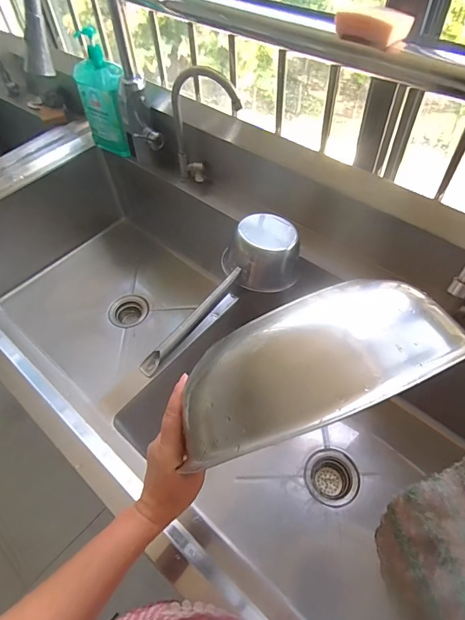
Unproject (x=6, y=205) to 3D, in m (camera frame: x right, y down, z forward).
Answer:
(-0.579, -0.267, 0.996)

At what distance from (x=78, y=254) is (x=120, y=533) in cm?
99.9

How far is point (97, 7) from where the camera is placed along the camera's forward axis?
1014 millimetres

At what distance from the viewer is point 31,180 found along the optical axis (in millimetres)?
1013

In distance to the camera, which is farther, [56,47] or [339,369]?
[56,47]

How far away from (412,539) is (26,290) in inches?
45.04

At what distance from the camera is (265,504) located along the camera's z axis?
0.86 m

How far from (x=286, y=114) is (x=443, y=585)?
0.84 meters

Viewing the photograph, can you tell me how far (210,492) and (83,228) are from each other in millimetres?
857

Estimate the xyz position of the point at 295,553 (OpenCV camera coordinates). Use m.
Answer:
(0.169, 0.651, 1.042)

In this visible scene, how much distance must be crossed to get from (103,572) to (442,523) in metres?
0.32

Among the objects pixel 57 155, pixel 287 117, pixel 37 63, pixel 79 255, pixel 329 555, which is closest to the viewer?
pixel 37 63

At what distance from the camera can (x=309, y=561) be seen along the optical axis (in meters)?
1.00

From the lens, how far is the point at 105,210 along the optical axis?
4.087 feet

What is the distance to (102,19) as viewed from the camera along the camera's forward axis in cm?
102.9

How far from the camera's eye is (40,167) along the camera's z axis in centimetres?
103.8

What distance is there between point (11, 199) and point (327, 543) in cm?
119.2

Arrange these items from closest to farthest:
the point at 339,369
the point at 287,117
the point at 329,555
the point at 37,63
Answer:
the point at 339,369
the point at 37,63
the point at 287,117
the point at 329,555

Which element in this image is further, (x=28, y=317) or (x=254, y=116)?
(x=28, y=317)

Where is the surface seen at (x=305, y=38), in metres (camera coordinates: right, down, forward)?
(0.122, -0.451, 0.646)

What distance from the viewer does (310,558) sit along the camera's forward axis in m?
1.01

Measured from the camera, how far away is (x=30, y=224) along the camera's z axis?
1.07 m
